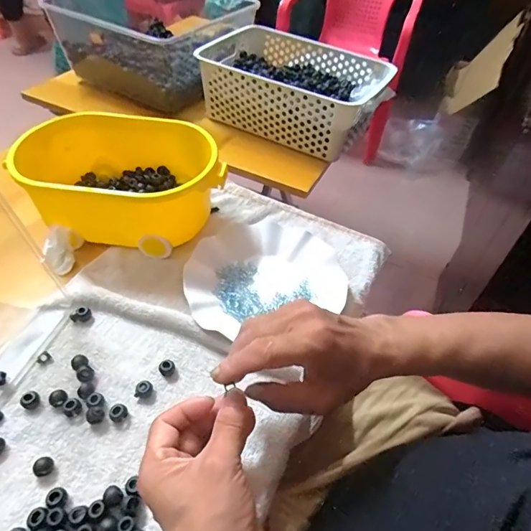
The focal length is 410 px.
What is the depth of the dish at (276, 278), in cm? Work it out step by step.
Endpoints: (184, 295), (336, 256)
True span ≈ 18.5 cm
Apparent span = √((336 − 184)² + (295 − 256)²) = 157 px
Distance from the camera = focal length × true span / apparent span = 410 × 18.5 / 157 = 48.3 cm
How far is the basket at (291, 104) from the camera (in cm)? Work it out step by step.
Endpoints: (194, 51), (379, 104)
True span ≈ 34.3 cm
Apparent span = √((379 − 194)² + (104 − 51)²) = 192 px
Distance from the camera = focal length × true span / apparent span = 410 × 34.3 / 192 = 73.2 cm
